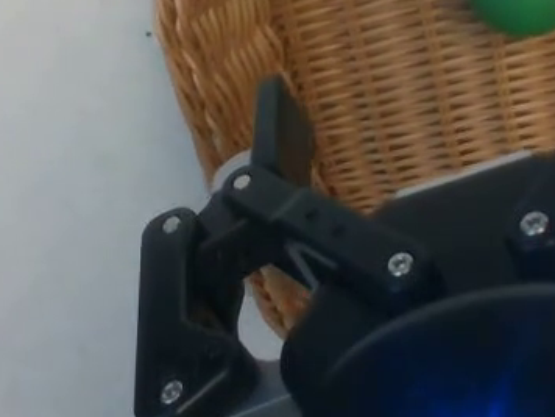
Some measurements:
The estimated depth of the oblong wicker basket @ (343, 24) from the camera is 14.8 in.
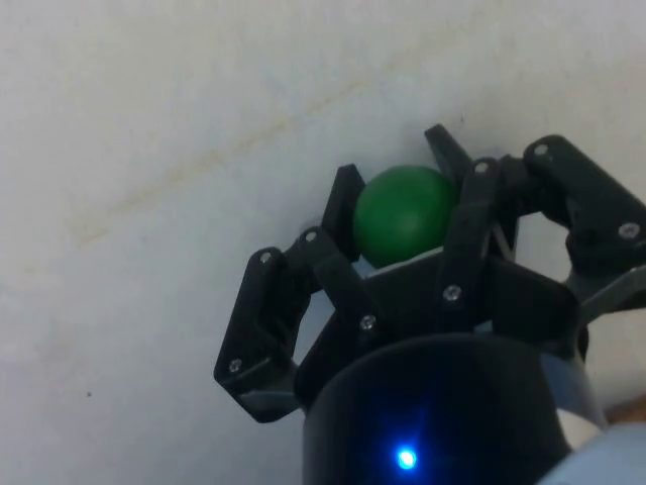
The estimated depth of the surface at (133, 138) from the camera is 11.6 in.
